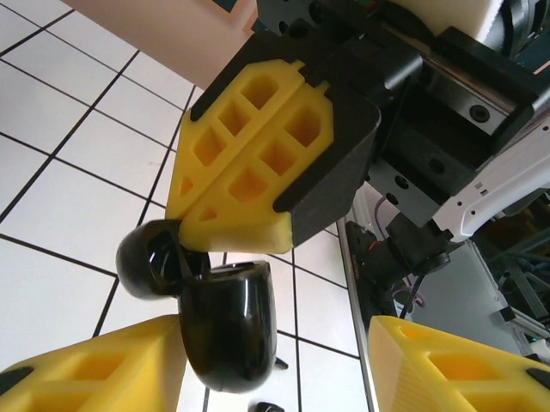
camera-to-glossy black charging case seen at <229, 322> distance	78mm.
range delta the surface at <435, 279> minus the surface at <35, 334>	446mm.
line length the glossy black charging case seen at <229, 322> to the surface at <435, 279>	705mm.
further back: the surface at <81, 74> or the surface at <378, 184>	The surface at <81, 74>.
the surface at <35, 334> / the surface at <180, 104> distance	376mm.
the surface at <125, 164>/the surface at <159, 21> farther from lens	The surface at <159, 21>.
